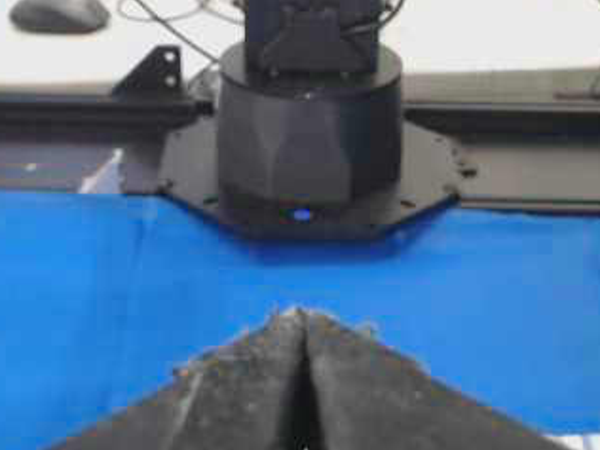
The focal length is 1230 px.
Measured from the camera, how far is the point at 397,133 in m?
0.79

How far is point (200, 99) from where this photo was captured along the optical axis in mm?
924

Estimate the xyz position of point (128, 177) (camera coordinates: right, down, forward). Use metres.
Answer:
(-0.117, -0.032, 0.847)

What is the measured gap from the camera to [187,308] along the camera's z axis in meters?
0.69

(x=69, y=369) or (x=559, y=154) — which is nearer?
(x=69, y=369)

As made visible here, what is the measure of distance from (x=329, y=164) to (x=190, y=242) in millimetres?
97

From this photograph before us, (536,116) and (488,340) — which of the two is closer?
(488,340)

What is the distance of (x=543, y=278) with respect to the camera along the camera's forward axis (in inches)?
29.08

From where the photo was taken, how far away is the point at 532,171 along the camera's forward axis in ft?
2.85

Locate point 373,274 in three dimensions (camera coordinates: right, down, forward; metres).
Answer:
(0.043, 0.029, 0.731)

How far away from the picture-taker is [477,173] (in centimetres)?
86.3

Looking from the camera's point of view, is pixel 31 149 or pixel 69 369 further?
pixel 31 149

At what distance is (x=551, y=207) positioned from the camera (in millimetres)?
824

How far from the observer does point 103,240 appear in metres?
0.75

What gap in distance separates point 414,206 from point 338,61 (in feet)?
0.35

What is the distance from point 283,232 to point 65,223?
0.14m

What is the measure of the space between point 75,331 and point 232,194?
163 mm

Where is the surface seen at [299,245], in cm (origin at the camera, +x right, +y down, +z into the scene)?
(-0.1, 1.3, 75.7)

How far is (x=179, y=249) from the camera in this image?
2.457 ft

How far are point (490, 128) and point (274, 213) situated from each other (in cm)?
24.3

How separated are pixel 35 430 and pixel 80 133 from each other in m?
0.36
